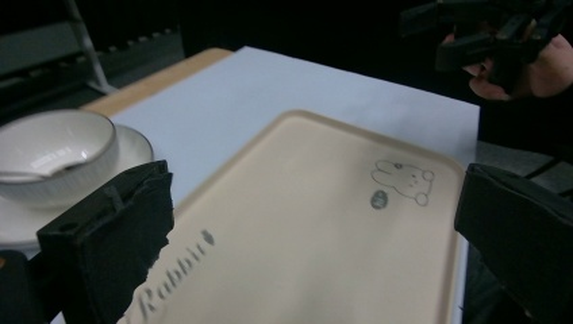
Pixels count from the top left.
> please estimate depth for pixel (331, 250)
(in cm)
28.5 centimeters.
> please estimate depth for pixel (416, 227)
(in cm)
31.0 centimeters.
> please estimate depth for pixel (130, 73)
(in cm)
191.7 centimeters.
